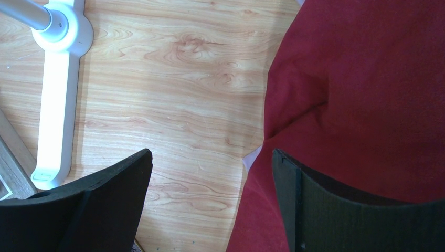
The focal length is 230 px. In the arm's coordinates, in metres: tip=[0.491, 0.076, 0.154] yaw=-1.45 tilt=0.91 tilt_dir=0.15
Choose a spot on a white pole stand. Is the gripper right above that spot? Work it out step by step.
White pole stand: at (54, 100)
Where the gripper would land: (219, 145)
Error right in the image ≈ -0.193 m
Error up in the image ≈ 0.052 m
Image right, in the arm's axes = (cos(yaw), sin(yaw)) = (cos(-1.45), sin(-1.45)) = (0.121, -0.993)
Image up, in the arm's axes = (-sin(yaw), cos(yaw)) = (0.993, 0.121)
Move = error right × image right + error up × image up = -0.193 × (0.121, -0.993) + 0.052 × (0.993, 0.121) = (0.028, 0.198) m
Target = tip + move = (0.491, 0.076) + (0.028, 0.198) = (0.519, 0.274) m
Length of the move = √(0.028² + 0.198²) = 0.200 m
Lined up (within 0.02 m)? 0.200 ≥ 0.02, so no
